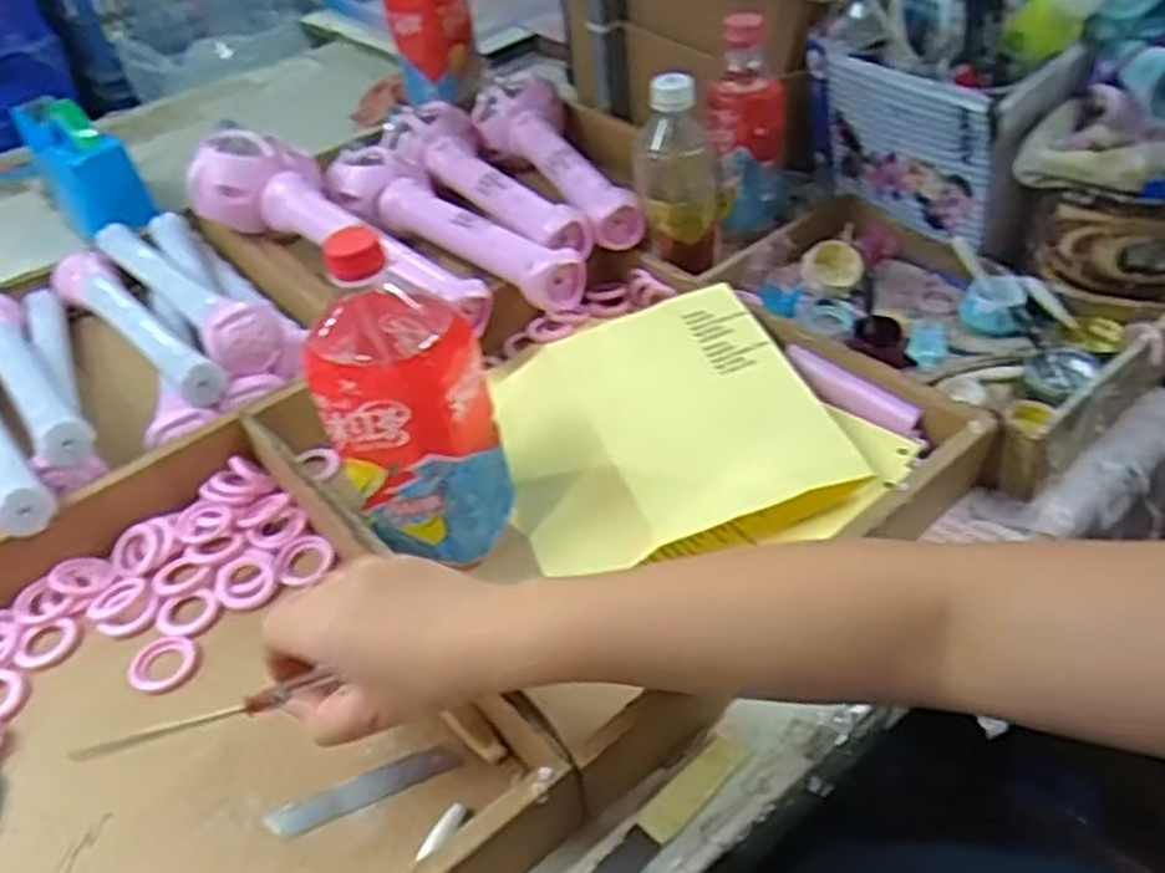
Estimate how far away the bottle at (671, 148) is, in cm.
74.0
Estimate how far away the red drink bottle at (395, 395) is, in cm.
53.4
